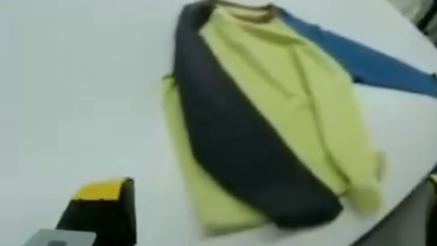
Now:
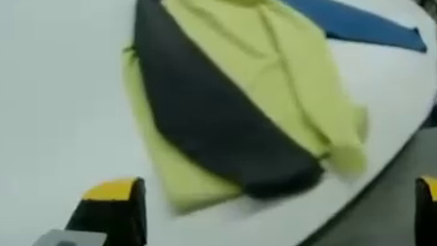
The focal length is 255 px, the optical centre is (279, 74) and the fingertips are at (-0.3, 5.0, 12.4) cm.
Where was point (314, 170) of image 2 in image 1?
[334, 206]
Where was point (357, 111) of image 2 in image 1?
[376, 154]
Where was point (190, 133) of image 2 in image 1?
[224, 164]
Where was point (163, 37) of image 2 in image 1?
[202, 69]
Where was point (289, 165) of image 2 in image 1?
[312, 199]
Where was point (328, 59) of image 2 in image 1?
[354, 104]
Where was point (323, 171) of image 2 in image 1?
[342, 207]
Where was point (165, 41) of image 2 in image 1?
[203, 73]
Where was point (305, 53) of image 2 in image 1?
[333, 97]
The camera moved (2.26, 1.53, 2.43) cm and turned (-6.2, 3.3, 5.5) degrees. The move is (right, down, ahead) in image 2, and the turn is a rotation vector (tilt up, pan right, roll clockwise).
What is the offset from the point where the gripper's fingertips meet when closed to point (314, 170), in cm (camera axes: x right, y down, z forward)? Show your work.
Match in image 1: (334, 206)
Lens distortion: too large to triangulate
Estimated depth ≈ 24.3 cm
Right of the camera ≈ 3.5 cm
Down from the camera ≈ 9.7 cm
Offset = (right, down, depth) - fingertips = (3.5, 9.7, 24.3) - (-0.3, 5.0, 12.4) = (3.8, 4.7, 11.9) cm
Between the fingers? no
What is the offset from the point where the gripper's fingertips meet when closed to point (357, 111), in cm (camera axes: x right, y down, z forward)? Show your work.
Match in image 1: (376, 154)
Lens distortion: too large to triangulate
Estimated depth ≈ 29.6 cm
Right of the camera ≈ 9.3 cm
Down from the camera ≈ 4.4 cm
Offset = (right, down, depth) - fingertips = (9.3, 4.4, 29.6) - (-0.3, 5.0, 12.4) = (9.6, -0.6, 17.2) cm
Between the fingers? no
